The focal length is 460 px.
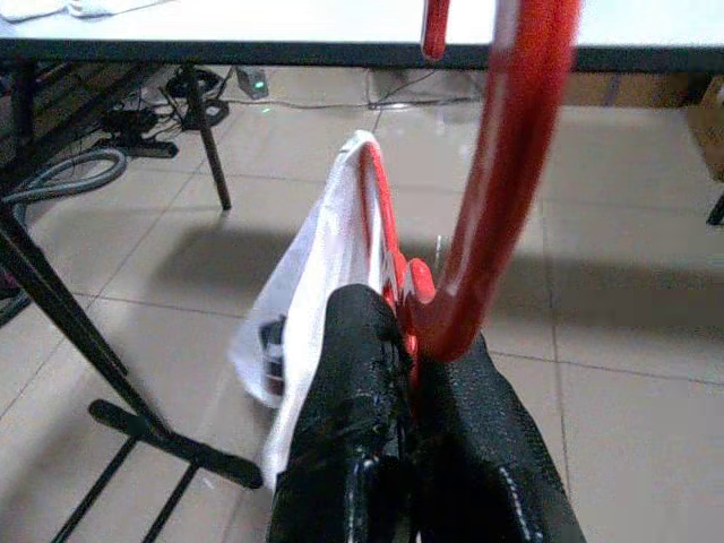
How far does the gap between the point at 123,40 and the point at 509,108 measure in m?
0.407

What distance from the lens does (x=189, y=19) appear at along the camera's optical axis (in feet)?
1.266

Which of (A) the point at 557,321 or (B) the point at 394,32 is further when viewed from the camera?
(A) the point at 557,321

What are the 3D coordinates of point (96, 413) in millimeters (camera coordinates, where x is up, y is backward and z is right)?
(-284, -884, -520)

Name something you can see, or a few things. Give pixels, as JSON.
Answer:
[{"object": "red hanger", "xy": [498, 170]}]

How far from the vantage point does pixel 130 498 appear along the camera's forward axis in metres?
0.790

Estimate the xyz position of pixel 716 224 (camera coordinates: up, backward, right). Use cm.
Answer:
(11.2, -117.0, 91.1)

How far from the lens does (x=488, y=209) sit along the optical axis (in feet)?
0.195

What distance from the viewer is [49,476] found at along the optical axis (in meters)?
0.826

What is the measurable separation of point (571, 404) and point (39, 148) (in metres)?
0.993

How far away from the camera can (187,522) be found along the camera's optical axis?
2.495ft

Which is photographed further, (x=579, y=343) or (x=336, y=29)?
(x=579, y=343)

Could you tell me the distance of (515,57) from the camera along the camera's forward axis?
0.052m

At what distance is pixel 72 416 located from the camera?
0.900 m

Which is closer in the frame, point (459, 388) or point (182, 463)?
point (459, 388)

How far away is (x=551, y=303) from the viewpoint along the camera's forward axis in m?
1.019

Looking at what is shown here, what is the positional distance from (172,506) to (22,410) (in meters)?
0.407

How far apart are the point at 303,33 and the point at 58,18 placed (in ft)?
0.820
